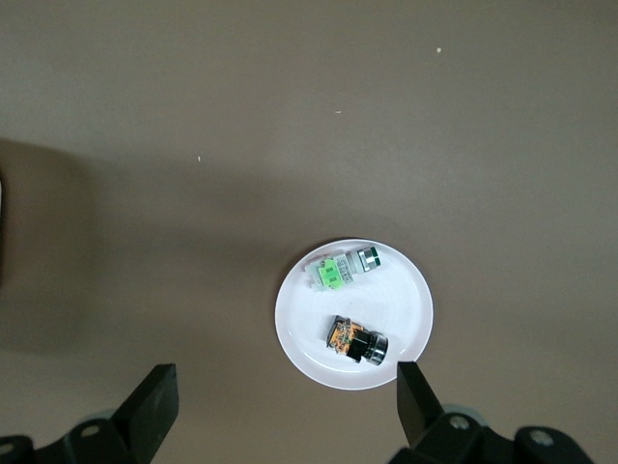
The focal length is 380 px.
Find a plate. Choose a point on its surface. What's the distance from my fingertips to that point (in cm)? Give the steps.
Where the fingertips would meet: pixel (286, 369), depth: about 16.4 cm
Plate: pixel (387, 299), depth: about 44.0 cm
Ahead = object depth - fingertip depth = 44.0 - 16.4 = 27.6 cm
Right of the fingertips: about 10.1 cm
Down from the fingertips: about 1.7 cm
Distance = sqrt(ahead^2 + right^2 + down^2) = sqrt(27.6^2 + 10.1^2 + 1.7^2) = 29.4 cm
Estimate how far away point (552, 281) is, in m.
0.441
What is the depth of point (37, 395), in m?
0.473
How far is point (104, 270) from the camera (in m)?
0.448
